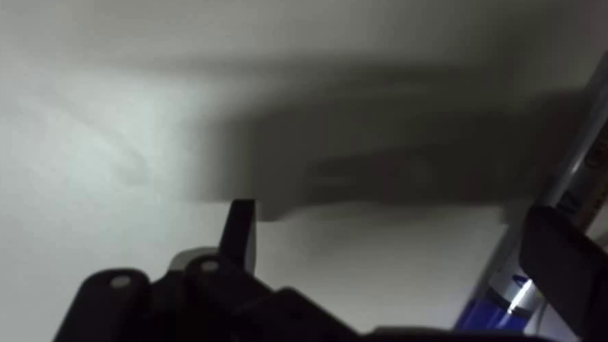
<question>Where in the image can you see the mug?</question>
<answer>not in frame</answer>
